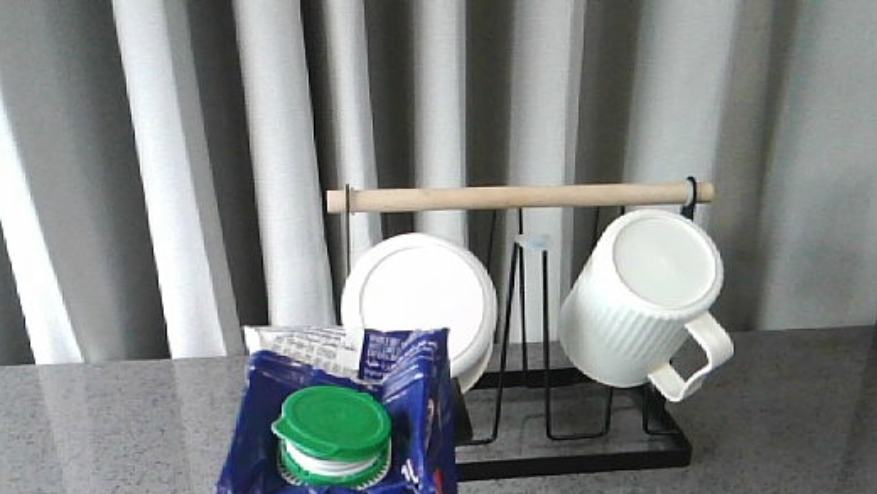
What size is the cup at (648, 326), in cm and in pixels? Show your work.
Real span ≈ 11.7 cm
Opposite edges: (615, 387), (702, 231)
Span in the image = sqrt((702 - 615)^2 + (387 - 231)^2) = 179 px
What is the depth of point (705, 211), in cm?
70.5
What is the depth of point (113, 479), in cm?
54.2
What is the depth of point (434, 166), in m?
0.66
